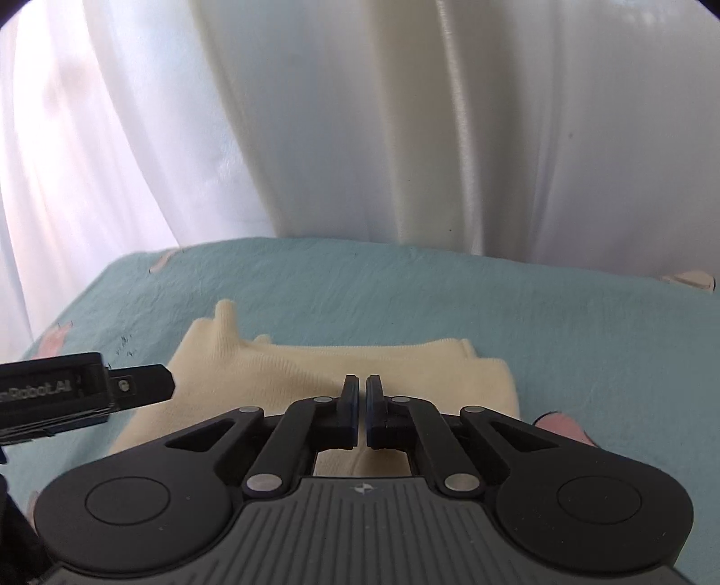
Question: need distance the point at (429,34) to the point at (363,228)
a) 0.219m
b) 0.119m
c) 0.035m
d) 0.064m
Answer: a

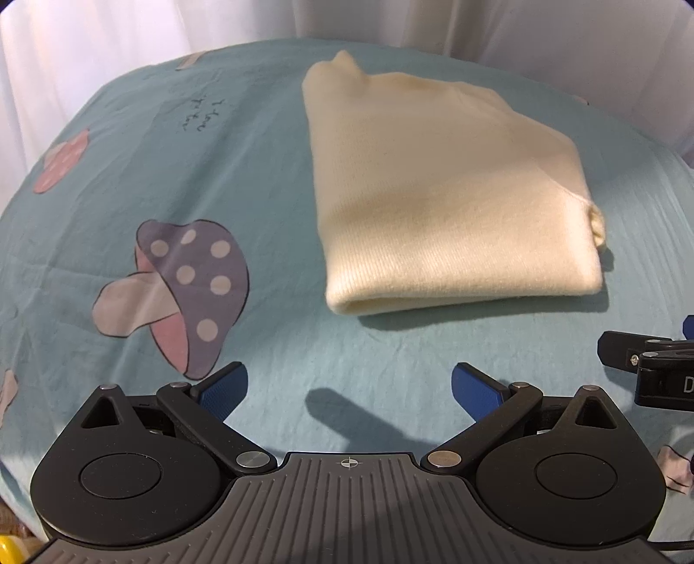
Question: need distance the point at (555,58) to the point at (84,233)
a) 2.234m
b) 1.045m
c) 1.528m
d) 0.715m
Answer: d

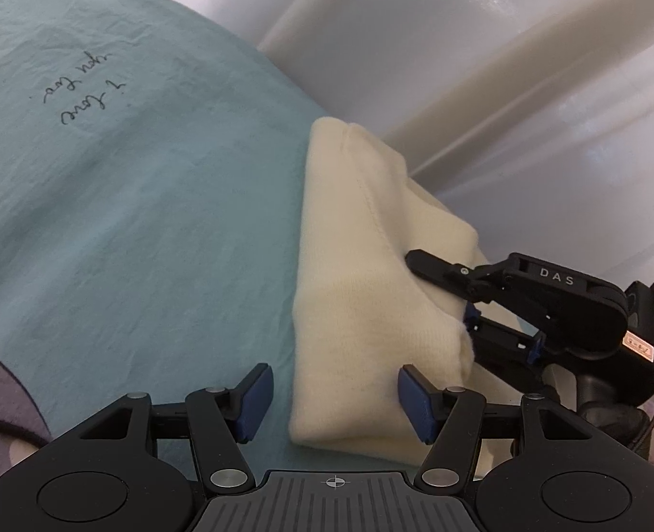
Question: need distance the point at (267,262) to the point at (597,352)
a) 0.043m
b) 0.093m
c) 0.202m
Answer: c

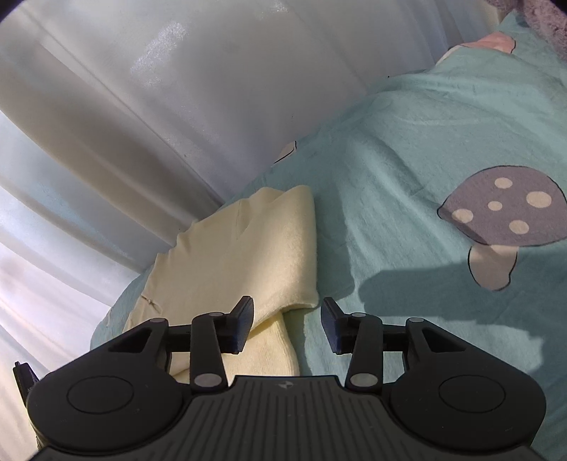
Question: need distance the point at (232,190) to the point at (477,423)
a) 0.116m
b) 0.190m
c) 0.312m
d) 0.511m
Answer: d

